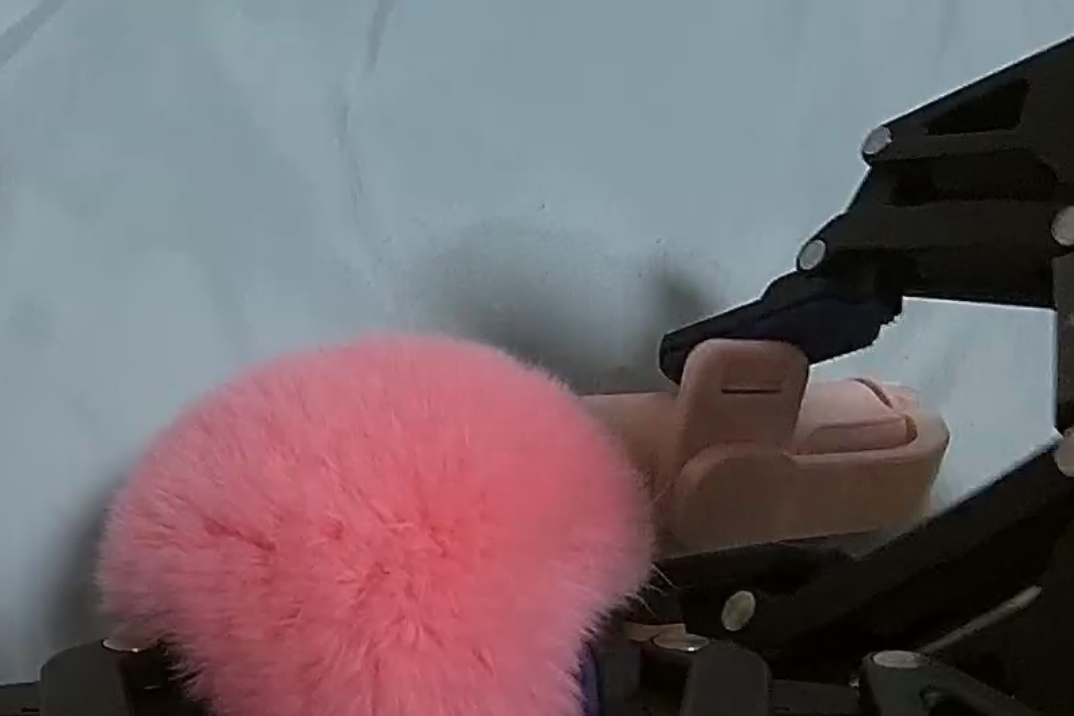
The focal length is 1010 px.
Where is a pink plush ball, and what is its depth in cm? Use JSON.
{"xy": [380, 547], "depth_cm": 10.2}
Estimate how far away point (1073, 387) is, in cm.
12.0
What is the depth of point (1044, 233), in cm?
13.8
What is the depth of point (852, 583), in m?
0.139
